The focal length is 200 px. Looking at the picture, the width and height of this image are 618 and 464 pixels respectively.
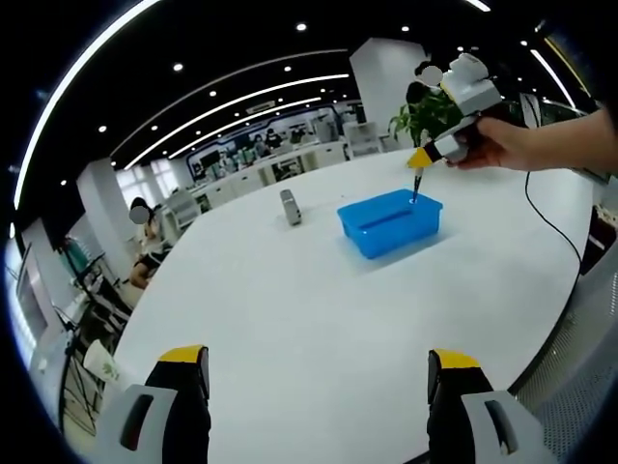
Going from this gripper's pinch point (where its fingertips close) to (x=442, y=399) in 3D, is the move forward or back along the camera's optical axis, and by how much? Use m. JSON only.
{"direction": "back", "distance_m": 0.062}

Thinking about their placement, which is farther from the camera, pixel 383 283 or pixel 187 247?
pixel 187 247

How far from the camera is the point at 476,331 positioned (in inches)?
6.42

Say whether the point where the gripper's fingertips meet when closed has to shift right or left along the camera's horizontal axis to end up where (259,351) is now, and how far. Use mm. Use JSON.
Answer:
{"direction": "left", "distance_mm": 79}

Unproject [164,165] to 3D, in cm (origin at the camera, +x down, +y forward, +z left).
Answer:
(-235.8, 410.8, 434.5)

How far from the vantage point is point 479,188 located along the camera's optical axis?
1.416 feet

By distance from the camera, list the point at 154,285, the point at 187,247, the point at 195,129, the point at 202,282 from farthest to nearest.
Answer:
the point at 195,129, the point at 187,247, the point at 154,285, the point at 202,282

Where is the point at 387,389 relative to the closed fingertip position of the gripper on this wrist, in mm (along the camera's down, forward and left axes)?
(72, 36, -60)

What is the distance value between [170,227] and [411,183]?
3.120 meters

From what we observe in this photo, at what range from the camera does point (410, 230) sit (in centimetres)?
31.1

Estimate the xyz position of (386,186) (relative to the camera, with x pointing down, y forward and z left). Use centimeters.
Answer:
(-19.9, 58.8, -20.7)

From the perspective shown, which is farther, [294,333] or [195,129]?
[195,129]

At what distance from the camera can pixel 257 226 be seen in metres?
0.572

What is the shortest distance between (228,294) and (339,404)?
272 millimetres

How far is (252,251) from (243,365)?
0.929 feet

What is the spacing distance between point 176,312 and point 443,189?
2.356 feet

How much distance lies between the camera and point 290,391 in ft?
0.571

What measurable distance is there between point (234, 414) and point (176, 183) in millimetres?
6208

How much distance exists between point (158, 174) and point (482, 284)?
6.359m

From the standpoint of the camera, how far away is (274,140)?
452.1cm

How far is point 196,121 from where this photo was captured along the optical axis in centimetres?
363.5

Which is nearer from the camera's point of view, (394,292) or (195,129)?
(394,292)

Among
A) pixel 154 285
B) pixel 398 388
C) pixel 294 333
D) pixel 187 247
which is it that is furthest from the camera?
pixel 187 247

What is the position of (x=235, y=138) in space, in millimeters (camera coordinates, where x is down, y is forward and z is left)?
(-2829, 4301, 2156)

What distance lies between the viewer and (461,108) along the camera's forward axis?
6.13 inches

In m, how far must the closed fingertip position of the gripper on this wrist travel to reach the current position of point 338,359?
0.100

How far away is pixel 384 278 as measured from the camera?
10.89 inches
